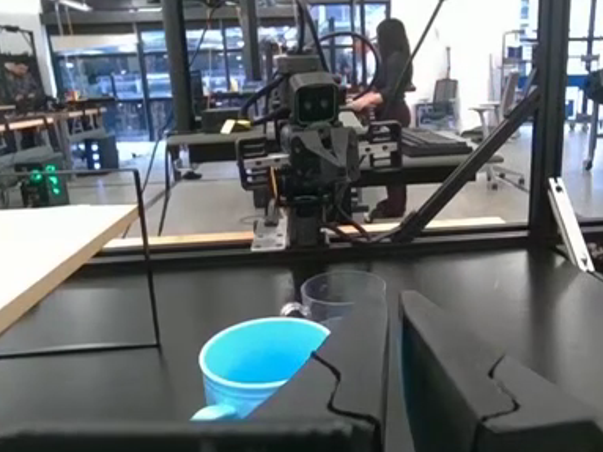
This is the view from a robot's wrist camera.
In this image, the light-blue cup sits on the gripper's left.
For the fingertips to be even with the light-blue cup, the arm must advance 20.6 centimetres.
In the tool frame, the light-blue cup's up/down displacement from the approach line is 14.8 centimetres down.
